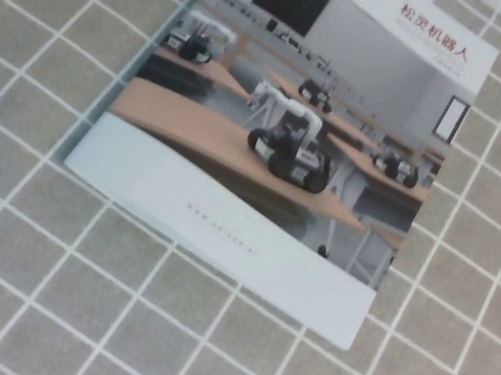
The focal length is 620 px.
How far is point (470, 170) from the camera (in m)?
0.44
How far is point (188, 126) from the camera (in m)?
0.40
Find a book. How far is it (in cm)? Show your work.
Location: (282, 132)
Opposite edges: (158, 36), (425, 199)
Span in pixels = sqrt((425 - 158)^2 + (199 - 36)^2) = 313 px
True span: about 21.5 cm
Distance = focal length * true span / span in pixels = 620 * 21.5 / 313 = 42.6 cm
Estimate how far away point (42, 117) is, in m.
0.39
